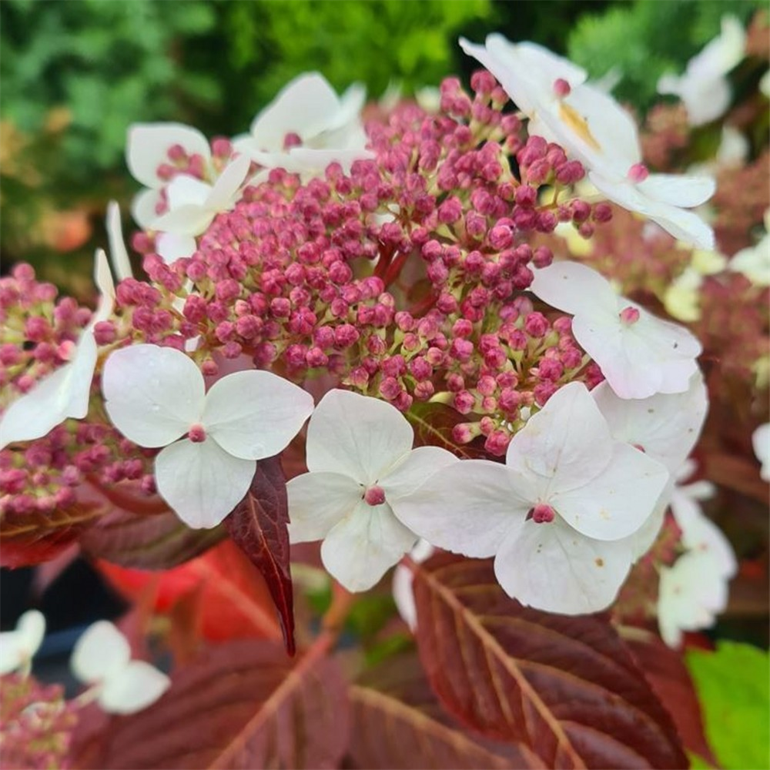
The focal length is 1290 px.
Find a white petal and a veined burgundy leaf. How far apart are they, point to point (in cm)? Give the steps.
White petal: pixel (560, 567), depth ≈ 20.2 cm
Veined burgundy leaf: pixel (268, 537), depth ≈ 18.8 cm
Gap across the image ≈ 4.5 cm
Depth gap = 20.2 - 18.8 = 1.4 cm
Distance = √(gap across the image² + depth gap²) = √(4.5² + 1.4²) = 4.7 cm
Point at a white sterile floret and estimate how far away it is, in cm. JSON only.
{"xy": [547, 507], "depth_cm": 19.6}
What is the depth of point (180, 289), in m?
0.200
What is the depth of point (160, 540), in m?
0.241
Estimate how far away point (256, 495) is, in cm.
19.1
